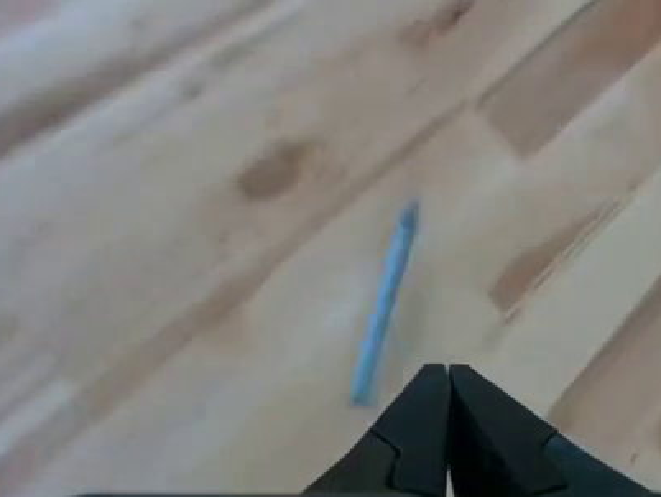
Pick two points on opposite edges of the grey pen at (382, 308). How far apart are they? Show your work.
Physical size ~ 9.1 cm
Opposite edges: (359, 405), (409, 202)
Size in pixels = sqrt((409 - 359)**2 + (405 - 202)**2) = 209 px
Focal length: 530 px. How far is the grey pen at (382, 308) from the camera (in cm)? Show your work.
Distance from the camera = focal length * physical size / size in pixels = 530 * 9.1 / 209 = 23.1 cm
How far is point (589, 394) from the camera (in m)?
0.242
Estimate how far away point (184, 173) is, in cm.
21.5
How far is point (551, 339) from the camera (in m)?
0.243
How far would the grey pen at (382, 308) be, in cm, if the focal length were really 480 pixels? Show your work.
Distance from the camera = focal length * physical size / size in pixels = 480 * 9.1 / 209 = 20.9 cm
